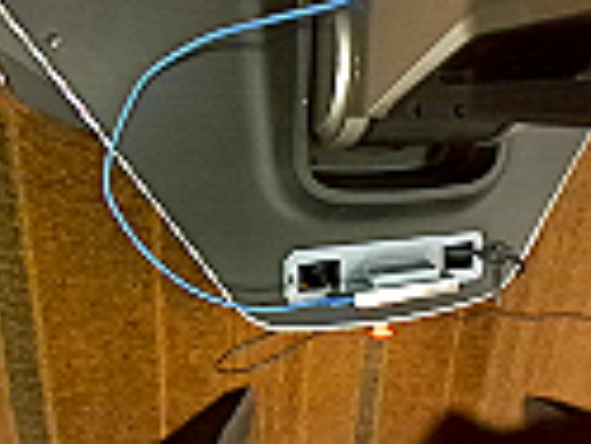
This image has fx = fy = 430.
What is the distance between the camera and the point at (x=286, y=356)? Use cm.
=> approx. 84.5 centimetres
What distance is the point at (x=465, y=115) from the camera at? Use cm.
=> approx. 22.7 centimetres
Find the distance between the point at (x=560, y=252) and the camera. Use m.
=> approx. 0.990 metres
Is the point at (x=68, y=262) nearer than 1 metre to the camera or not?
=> yes
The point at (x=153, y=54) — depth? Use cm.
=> approx. 33.0 centimetres
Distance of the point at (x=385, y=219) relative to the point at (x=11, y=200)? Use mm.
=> approx. 534 millimetres
